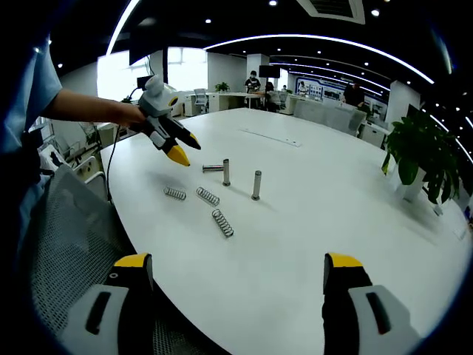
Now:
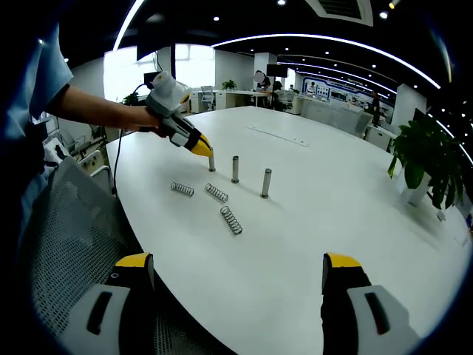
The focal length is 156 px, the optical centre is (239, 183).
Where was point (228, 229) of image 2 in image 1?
[220, 232]
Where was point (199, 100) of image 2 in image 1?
[193, 103]
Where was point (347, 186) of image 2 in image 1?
[340, 184]
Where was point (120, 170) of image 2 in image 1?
[114, 175]
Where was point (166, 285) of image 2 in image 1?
[161, 288]
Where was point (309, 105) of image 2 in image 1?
[302, 105]
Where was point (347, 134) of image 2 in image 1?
[341, 132]
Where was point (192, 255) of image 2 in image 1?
[185, 258]
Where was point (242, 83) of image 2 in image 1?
[235, 85]
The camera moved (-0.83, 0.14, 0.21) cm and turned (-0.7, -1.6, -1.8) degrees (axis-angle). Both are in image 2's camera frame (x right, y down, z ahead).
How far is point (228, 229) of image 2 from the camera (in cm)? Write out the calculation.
Same point in image 1: (220, 232)
Lens distortion: small
Without the rotation = (220, 232) rotated by (0.7, 1.6, 1.8) degrees = (223, 229)
Disparity in x = 223 - 228 = -5 px, too small to triangulate
Depth by eye: about 23.2 cm
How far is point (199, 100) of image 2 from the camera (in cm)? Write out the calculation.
Same point in image 1: (193, 103)
Lens distortion: too large to triangulate
Depth by eye: about 409.5 cm
